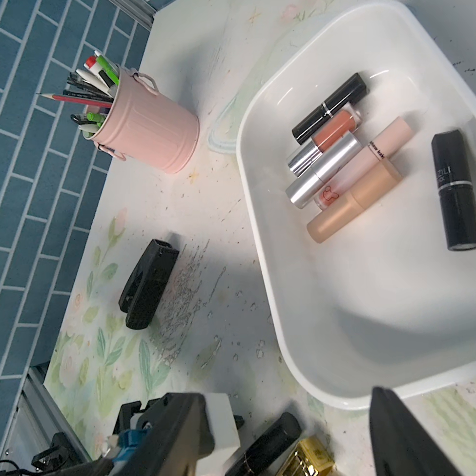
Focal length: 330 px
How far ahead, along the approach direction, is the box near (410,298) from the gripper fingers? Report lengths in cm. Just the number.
12.3
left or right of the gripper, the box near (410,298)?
right
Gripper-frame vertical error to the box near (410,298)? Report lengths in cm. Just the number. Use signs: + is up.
-6.5
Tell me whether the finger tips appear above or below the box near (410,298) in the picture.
below
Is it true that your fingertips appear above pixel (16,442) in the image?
yes
